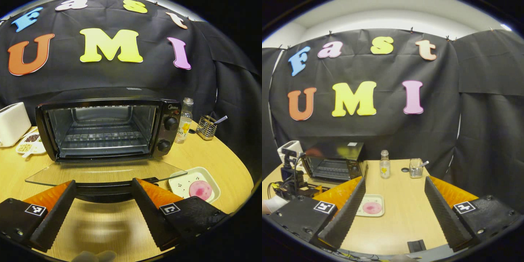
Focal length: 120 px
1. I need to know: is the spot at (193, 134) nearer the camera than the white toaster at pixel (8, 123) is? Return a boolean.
False
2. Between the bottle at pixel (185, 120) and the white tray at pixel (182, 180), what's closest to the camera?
The white tray
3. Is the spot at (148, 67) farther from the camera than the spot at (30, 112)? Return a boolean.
True
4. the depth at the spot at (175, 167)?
Approx. 29.6 centimetres
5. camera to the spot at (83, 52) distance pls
Approx. 41.8 centimetres
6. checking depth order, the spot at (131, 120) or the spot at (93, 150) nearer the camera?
The spot at (93, 150)
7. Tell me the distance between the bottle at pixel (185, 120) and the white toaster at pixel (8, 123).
Approx. 63.7 centimetres
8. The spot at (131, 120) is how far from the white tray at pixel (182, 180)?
Approx. 29.6 centimetres
